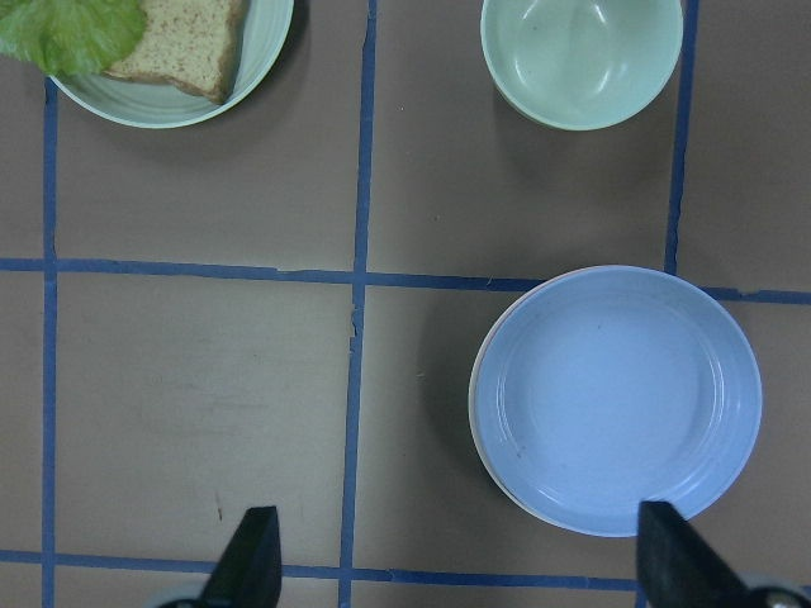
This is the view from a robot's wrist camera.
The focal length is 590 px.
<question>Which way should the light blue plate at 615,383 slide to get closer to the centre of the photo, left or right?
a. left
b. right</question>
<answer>a</answer>
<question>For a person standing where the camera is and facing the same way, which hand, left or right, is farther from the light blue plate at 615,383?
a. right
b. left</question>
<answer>b</answer>
